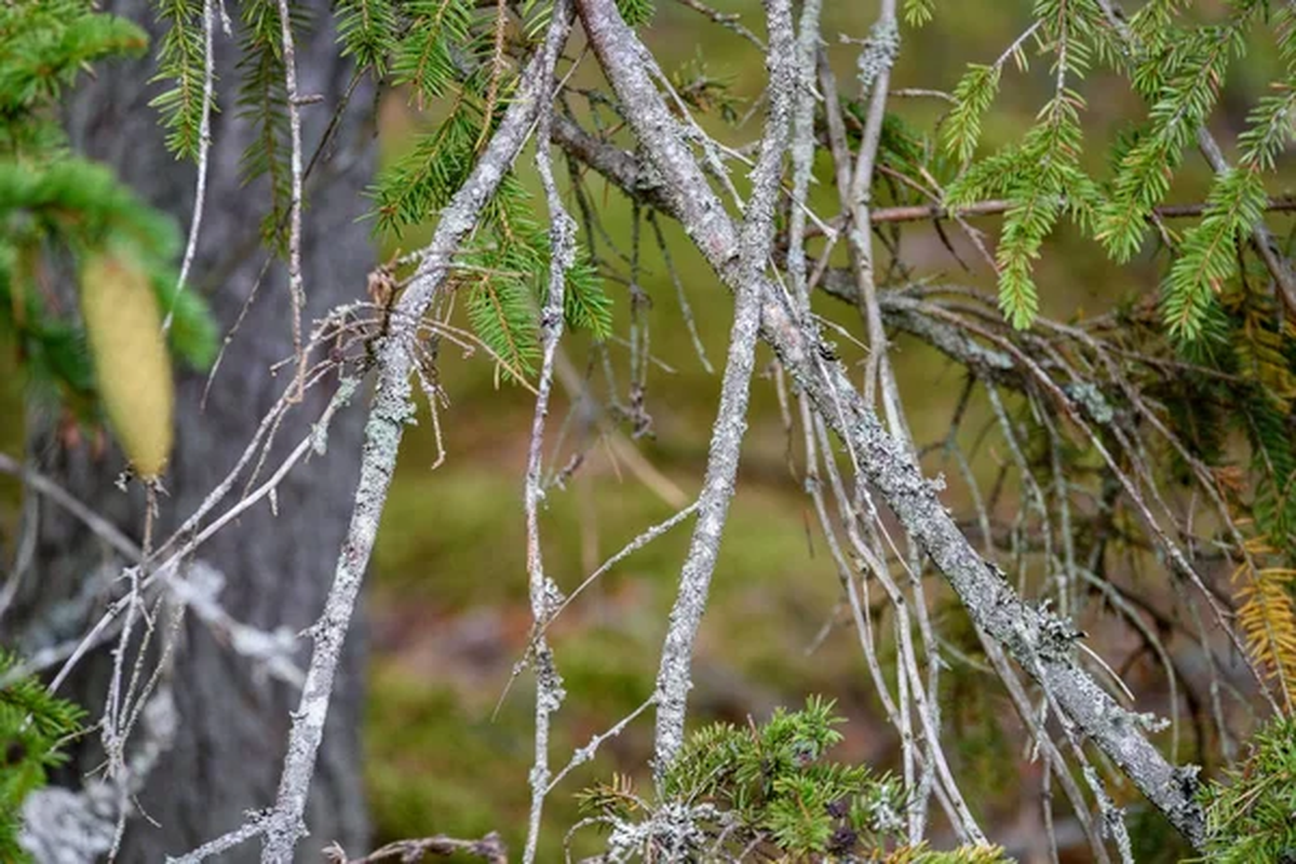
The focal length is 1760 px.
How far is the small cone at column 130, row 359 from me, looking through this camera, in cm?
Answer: Approximately 80.0 centimeters
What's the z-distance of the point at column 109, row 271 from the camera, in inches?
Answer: Approximately 31.5 inches
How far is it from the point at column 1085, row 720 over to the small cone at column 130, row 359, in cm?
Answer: Approximately 55.8 centimeters
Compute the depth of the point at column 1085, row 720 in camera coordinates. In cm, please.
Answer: Approximately 99.7 centimeters
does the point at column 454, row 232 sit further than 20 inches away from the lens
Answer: Yes
